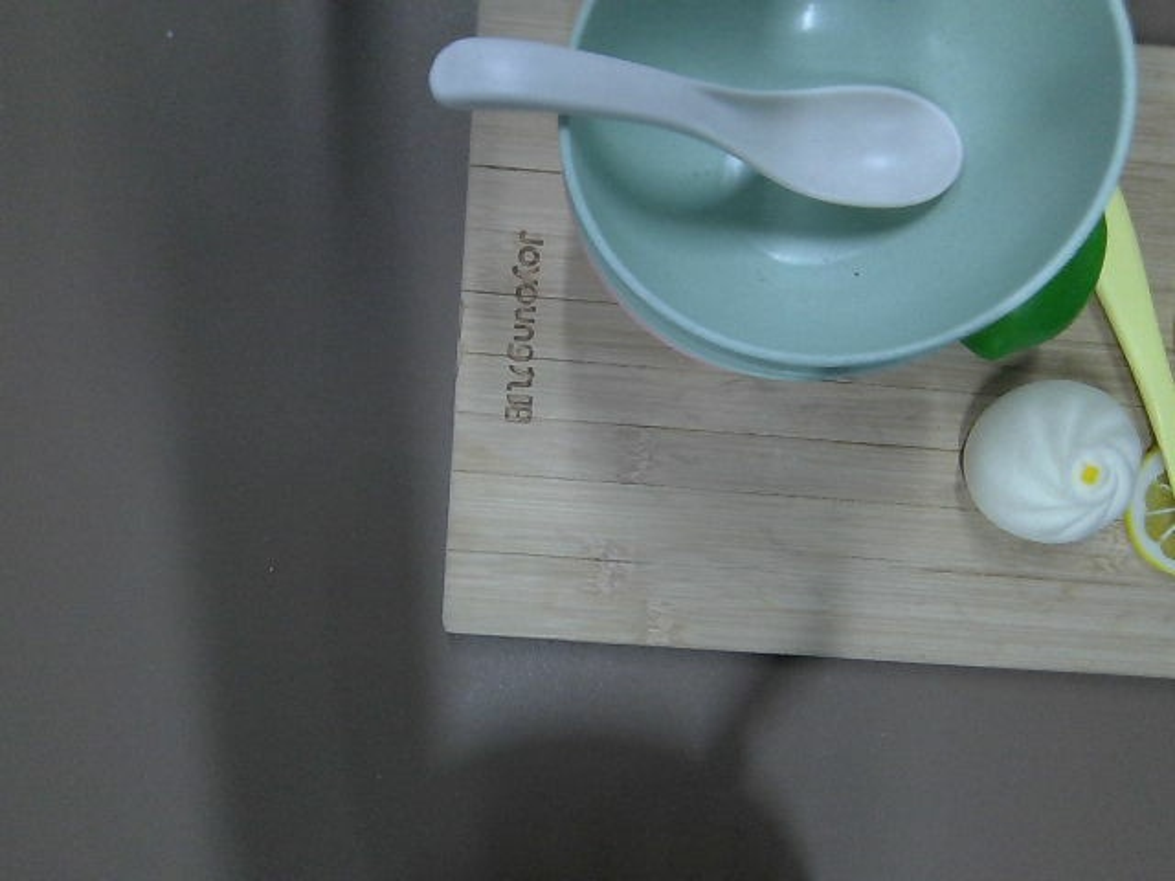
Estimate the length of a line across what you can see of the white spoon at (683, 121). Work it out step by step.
Actual span ≈ 15.0 cm
Edge pixels: (432, 89), (960, 157)
Apparent span = √((960 − 432)² + (157 − 89)²) = 532 px
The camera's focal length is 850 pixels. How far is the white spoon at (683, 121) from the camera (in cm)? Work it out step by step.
Distance = focal length × actual span / apparent span = 850 × 15.0 / 532 = 24.0 cm
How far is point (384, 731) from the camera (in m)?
0.345
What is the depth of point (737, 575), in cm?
32.8
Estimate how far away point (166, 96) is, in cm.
31.2
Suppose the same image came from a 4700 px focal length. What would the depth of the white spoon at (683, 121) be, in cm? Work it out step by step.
Distance = focal length × actual span / apparent span = 4700 × 15.0 / 532 = 132.5 cm
